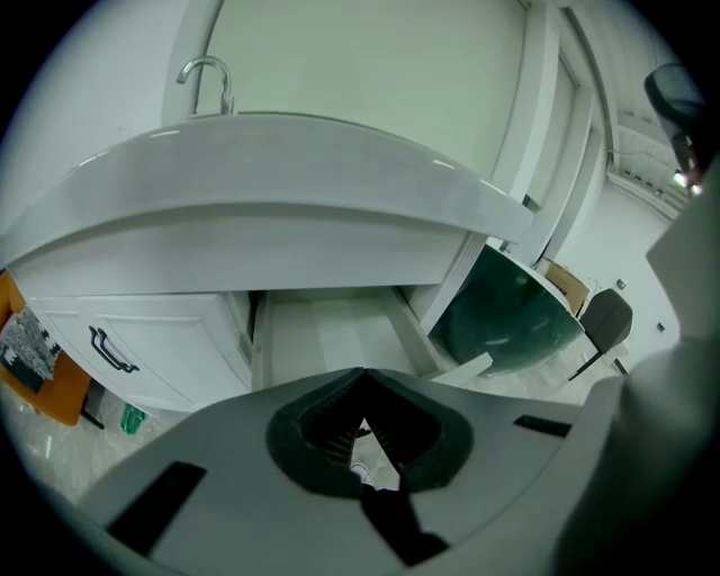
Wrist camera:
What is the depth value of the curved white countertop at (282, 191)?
8.6cm
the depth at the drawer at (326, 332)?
31.0cm
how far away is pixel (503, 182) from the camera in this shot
78.7cm
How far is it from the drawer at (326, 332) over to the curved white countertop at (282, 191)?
26.6cm
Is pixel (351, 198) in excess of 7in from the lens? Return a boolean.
False
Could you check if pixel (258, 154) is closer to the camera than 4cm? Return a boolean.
False
